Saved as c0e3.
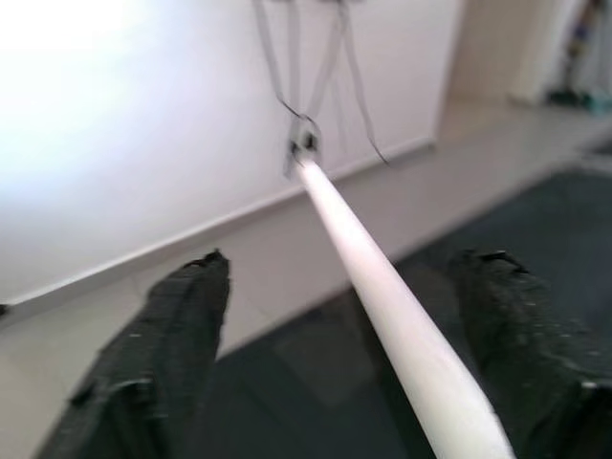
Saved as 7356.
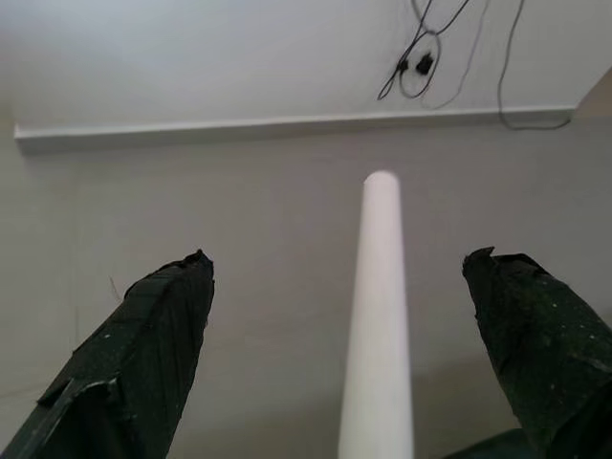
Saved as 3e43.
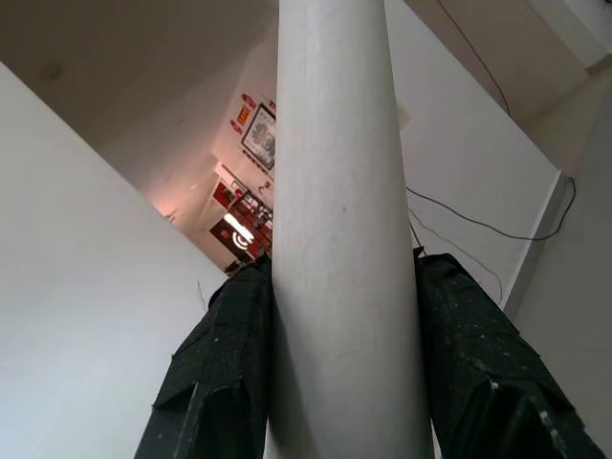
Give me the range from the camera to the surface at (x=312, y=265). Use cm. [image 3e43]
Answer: 8.0 centimeters
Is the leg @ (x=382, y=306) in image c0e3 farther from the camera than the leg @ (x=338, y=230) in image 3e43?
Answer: Yes
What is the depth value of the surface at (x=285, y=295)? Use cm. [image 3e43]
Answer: 8.0 centimeters
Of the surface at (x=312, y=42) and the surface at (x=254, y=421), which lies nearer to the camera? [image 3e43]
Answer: The surface at (x=254, y=421)
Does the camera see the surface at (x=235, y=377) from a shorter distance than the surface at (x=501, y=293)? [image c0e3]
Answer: No
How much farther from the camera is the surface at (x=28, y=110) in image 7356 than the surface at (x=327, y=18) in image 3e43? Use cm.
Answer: 84.8 centimeters
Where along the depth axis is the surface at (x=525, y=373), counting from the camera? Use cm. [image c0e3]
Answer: 6.8 centimeters
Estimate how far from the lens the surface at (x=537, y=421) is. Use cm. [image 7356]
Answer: 7.0 centimeters
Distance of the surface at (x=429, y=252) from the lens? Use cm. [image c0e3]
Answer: 30.9 centimeters
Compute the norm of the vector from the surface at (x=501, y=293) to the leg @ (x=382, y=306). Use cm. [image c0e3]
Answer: 15.1 centimeters
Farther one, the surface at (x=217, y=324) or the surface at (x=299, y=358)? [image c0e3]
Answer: The surface at (x=299, y=358)
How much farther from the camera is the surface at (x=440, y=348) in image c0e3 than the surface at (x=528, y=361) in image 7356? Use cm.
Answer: 11.7 centimeters
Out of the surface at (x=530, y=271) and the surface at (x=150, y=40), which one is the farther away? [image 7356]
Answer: The surface at (x=150, y=40)
